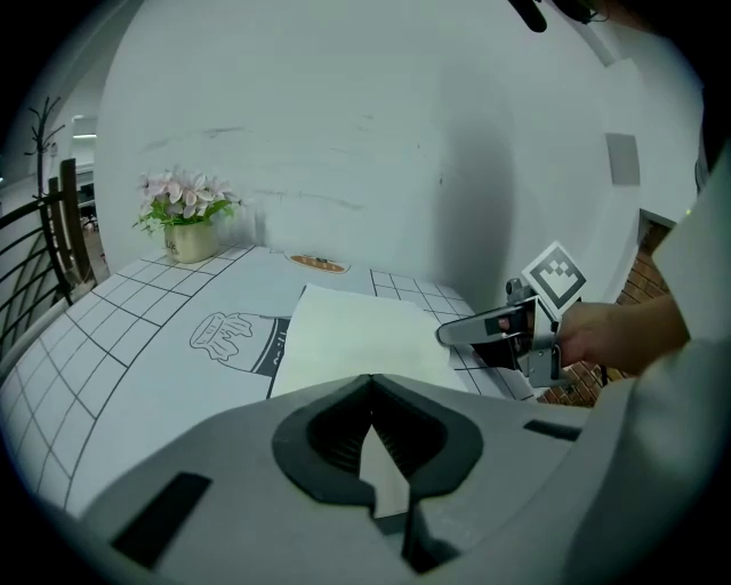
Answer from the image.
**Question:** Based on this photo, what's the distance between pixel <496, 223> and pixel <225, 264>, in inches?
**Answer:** Straight line: 26.3 in.

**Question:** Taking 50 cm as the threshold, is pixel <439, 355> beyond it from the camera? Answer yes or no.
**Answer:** no

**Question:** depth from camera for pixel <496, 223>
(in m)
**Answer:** It's 0.397 m away.

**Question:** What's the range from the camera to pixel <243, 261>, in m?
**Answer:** About 0.319 m from the camera.

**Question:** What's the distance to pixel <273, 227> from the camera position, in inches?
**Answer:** Roughly 15.5 in.

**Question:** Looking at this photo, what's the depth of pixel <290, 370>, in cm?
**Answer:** I'd say 16.2 cm.

